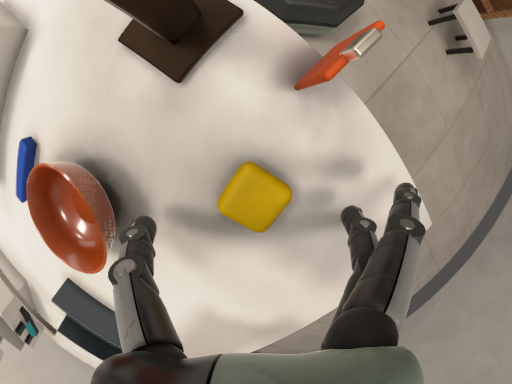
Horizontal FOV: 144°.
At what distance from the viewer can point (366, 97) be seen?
84.8 cm

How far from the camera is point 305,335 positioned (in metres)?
1.68

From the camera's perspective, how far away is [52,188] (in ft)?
0.42

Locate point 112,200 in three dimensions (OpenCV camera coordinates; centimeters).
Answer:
(-13.5, 0.8, 15.8)

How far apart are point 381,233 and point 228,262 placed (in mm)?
161

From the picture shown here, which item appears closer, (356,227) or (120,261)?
(120,261)

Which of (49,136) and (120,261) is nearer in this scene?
(120,261)

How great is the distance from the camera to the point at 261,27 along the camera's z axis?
0.362ft

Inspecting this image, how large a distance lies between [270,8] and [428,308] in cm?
332.8

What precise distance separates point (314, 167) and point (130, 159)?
5.88 inches

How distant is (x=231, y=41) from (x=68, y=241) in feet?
0.79

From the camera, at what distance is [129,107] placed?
0.419ft

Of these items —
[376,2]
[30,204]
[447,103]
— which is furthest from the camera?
[447,103]

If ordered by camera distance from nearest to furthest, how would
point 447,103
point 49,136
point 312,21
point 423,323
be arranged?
1. point 49,136
2. point 312,21
3. point 447,103
4. point 423,323

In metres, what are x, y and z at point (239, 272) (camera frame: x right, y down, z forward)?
(-0.017, 0.081, 0.194)

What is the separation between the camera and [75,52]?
99 mm

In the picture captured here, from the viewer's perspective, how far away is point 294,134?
0.468 ft

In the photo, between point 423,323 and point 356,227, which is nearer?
point 356,227

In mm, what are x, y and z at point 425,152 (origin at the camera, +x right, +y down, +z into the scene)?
(1082, -252, 965)

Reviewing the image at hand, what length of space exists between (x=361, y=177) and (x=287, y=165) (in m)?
0.07

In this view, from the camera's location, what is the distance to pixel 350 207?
0.13 meters

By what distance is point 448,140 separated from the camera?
0.93 m

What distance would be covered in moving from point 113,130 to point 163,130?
48 millimetres
